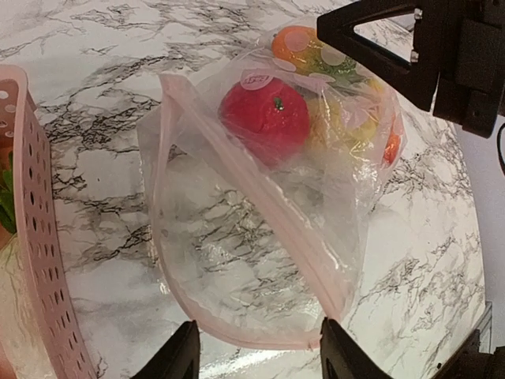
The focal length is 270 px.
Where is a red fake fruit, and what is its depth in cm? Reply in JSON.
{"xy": [262, 110], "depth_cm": 17.8}
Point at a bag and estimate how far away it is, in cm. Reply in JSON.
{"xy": [269, 159], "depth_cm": 19.2}
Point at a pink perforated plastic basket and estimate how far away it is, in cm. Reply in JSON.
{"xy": [30, 223], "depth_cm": 10.2}
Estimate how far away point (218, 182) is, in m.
0.222
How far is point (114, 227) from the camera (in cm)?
18.1
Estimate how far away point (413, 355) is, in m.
0.288
